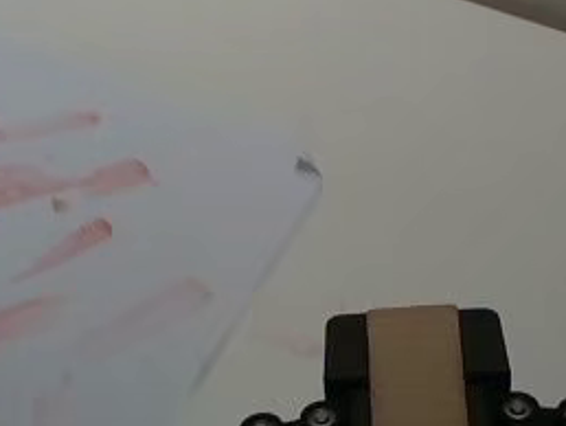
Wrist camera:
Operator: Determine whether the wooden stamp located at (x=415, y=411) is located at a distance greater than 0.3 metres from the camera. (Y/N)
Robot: N
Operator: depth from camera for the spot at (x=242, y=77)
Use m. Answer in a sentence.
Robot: That's 0.335 metres.
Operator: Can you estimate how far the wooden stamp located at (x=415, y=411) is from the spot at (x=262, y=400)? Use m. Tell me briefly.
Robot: Around 0.116 metres, point to point.
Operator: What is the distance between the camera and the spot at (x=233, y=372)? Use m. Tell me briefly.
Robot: Looks like 0.264 metres.
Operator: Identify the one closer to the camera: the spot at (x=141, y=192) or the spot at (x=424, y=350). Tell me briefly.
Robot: The spot at (x=424, y=350).
